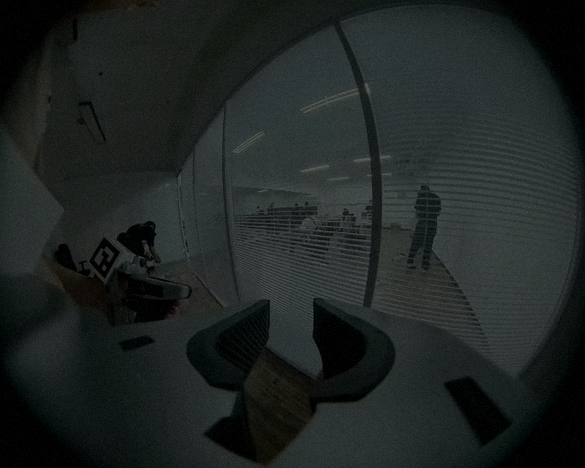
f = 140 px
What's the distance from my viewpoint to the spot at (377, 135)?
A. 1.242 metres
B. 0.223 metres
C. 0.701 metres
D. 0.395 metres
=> D
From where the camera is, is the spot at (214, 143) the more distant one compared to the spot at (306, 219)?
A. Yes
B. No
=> A
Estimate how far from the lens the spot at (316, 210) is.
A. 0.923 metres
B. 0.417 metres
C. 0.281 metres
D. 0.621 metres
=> D
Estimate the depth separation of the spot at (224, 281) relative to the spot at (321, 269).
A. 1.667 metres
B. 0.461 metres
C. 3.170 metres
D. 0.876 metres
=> D
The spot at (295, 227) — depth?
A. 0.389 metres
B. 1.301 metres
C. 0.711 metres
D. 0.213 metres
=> C
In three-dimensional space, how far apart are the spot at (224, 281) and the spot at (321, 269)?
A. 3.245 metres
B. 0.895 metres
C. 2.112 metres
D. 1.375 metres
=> D
